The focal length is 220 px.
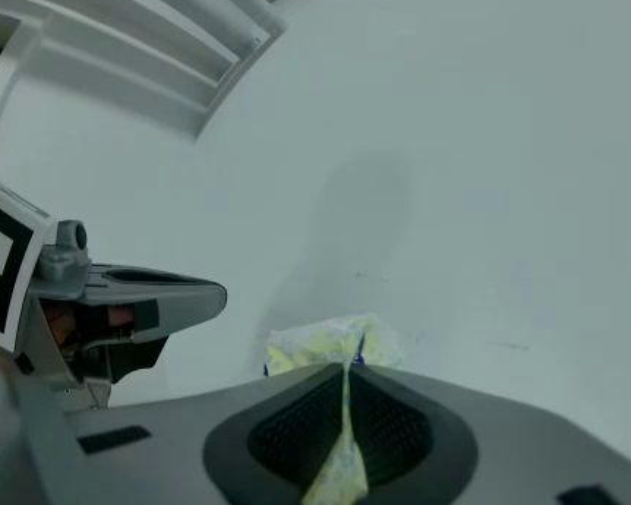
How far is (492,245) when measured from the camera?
0.26 metres

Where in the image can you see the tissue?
[321, 346]

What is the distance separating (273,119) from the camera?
61.2 centimetres

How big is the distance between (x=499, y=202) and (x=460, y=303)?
16.6 centimetres

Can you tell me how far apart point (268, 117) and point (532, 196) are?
0.70 meters

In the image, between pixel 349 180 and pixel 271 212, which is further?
pixel 271 212

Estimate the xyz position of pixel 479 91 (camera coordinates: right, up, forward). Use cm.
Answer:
(28.2, 29.5, 27.8)

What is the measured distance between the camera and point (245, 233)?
0.62m

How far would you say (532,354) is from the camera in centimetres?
20.4

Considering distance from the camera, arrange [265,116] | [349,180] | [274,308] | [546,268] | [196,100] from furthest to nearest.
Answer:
[196,100] > [265,116] > [274,308] > [349,180] > [546,268]

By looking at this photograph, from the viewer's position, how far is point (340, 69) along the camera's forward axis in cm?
47.8

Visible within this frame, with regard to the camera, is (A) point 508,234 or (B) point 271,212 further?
(B) point 271,212

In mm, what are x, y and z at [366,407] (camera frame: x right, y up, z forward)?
(21, -71, 86)

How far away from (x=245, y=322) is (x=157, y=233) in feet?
2.29

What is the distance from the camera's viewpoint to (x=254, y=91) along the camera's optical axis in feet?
2.35

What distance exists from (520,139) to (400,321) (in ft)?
1.18

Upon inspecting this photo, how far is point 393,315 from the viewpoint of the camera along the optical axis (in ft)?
1.13

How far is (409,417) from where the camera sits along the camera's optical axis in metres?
0.06
